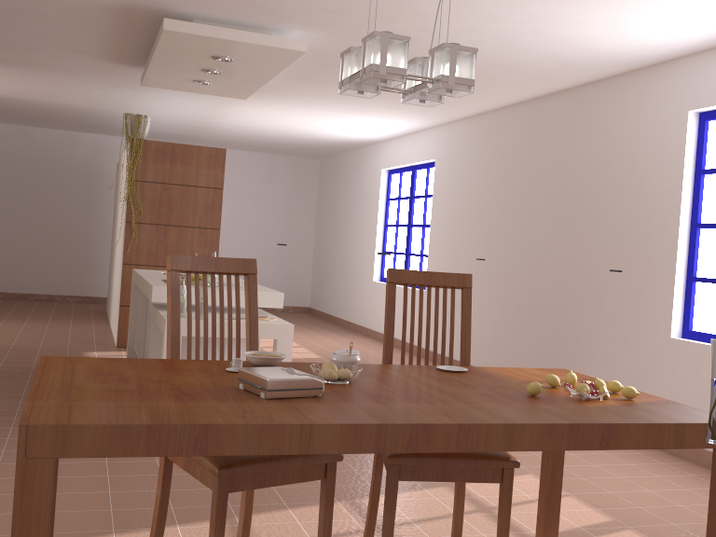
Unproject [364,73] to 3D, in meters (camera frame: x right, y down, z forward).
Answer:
(0.02, -0.53, 2.22)

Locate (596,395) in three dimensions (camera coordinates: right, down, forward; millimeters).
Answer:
(692, 370, 2386)

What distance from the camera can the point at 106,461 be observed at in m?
4.08

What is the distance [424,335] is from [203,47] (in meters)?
4.43

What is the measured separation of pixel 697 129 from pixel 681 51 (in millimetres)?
493

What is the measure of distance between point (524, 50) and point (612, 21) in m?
0.87

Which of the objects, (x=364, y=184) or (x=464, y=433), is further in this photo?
(x=364, y=184)

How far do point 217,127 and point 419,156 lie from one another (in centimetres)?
275

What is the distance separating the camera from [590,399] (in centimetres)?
240

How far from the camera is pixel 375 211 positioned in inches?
420

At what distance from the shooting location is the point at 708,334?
4970mm

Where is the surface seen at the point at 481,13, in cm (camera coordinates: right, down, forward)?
(70, -144, 463)

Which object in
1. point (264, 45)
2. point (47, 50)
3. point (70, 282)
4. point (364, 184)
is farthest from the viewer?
point (70, 282)

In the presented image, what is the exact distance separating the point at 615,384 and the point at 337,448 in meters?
1.09

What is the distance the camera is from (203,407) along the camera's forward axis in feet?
6.24

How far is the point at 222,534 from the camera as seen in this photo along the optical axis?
2385mm

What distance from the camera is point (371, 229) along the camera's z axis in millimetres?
10753

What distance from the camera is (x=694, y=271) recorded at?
5.12 metres

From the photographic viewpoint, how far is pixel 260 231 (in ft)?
43.0

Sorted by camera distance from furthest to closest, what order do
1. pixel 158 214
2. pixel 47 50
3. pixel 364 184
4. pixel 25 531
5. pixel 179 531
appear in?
pixel 364 184
pixel 158 214
pixel 47 50
pixel 179 531
pixel 25 531

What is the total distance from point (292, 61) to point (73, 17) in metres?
1.45

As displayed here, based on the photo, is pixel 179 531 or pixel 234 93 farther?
pixel 234 93

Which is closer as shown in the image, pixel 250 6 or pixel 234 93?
pixel 250 6
